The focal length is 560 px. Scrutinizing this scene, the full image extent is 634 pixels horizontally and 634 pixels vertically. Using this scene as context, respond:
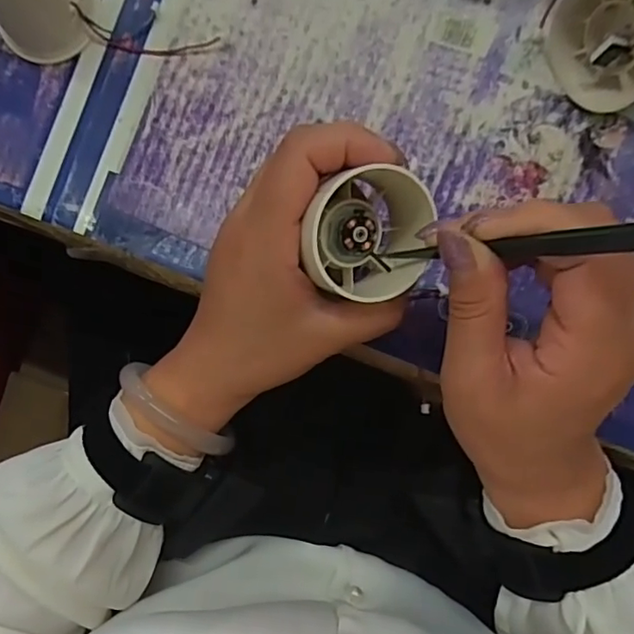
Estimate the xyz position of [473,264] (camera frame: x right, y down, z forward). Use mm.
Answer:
(51, -14, 209)

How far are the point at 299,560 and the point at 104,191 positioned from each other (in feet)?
0.764

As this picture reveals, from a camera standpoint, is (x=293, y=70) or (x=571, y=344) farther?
(x=293, y=70)

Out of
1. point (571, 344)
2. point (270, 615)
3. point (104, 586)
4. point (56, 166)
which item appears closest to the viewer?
point (571, 344)

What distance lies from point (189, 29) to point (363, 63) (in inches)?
3.69

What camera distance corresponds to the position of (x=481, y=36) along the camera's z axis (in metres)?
0.336

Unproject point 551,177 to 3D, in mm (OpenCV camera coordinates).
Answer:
(113, -64, 323)

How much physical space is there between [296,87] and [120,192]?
108 millimetres

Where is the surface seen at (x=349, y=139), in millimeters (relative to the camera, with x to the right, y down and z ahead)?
(9, -63, 234)

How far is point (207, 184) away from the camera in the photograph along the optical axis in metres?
0.314

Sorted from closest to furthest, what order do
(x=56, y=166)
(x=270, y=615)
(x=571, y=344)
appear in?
(x=571, y=344) → (x=270, y=615) → (x=56, y=166)

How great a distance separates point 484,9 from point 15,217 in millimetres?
269

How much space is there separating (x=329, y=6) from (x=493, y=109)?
0.329ft

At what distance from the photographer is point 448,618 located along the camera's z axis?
281mm

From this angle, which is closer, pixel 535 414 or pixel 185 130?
pixel 535 414

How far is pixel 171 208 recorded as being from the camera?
0.312 metres

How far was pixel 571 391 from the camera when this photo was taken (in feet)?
0.659

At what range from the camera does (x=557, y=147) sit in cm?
32.6

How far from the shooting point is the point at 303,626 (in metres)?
0.228

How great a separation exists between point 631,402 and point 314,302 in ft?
0.572

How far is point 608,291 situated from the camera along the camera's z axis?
0.192 m

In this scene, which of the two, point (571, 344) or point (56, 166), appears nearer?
point (571, 344)

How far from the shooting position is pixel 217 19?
330mm
